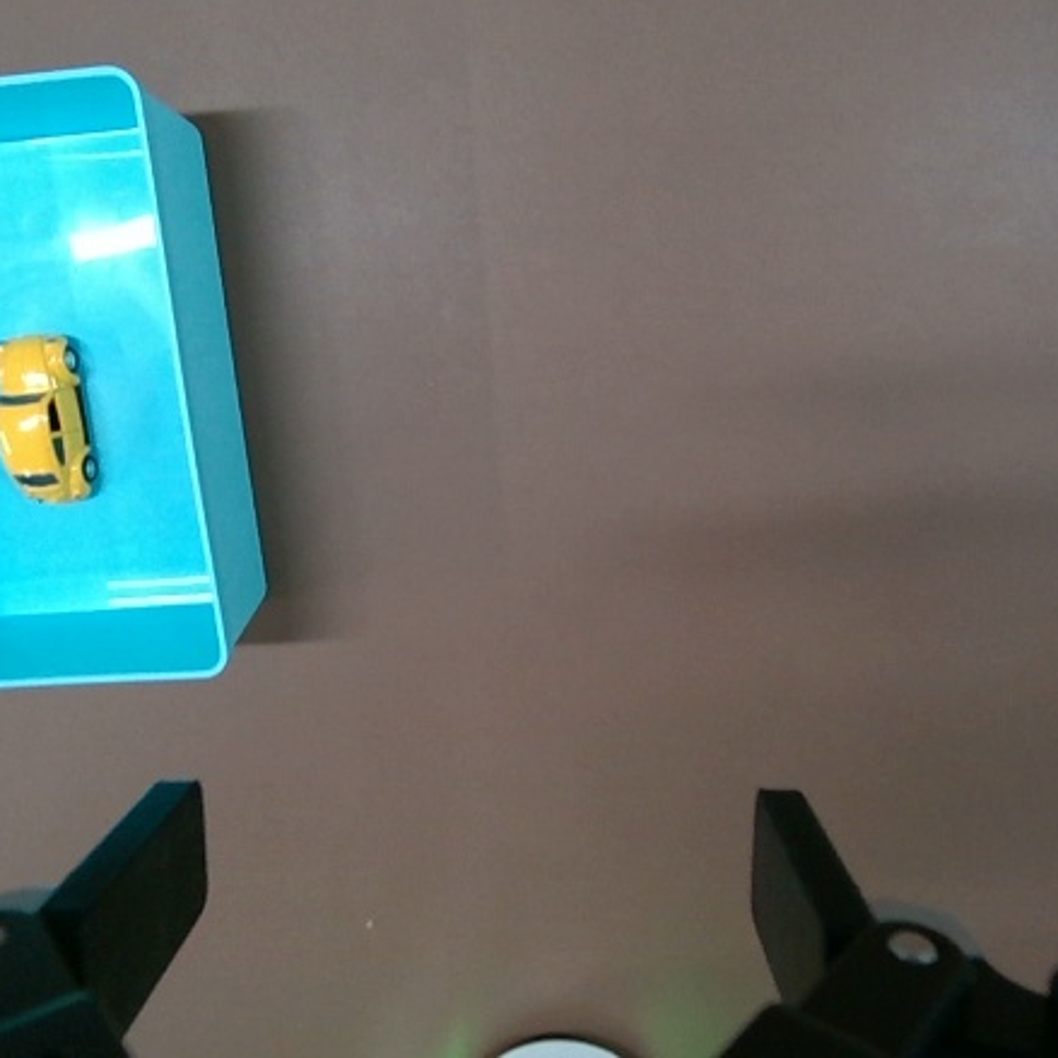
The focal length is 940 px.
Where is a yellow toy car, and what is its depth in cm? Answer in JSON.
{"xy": [37, 418], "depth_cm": 55.5}
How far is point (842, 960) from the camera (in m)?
0.106
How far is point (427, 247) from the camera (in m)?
0.564
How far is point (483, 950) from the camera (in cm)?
65.7
